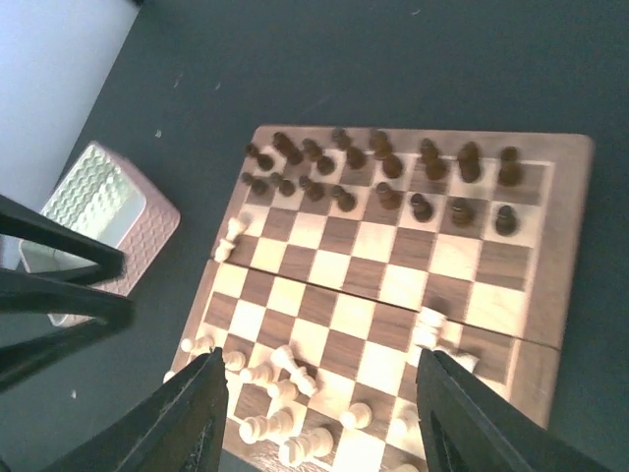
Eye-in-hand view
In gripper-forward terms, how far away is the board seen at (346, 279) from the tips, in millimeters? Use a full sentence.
To be level with the board seen at (346, 279), the gripper must still advance 183 mm.
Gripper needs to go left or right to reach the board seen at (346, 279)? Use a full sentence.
To center on the board seen at (346, 279), the arm must translate right.
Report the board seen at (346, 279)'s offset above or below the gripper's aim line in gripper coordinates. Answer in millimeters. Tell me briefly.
The gripper should go 89 mm down.
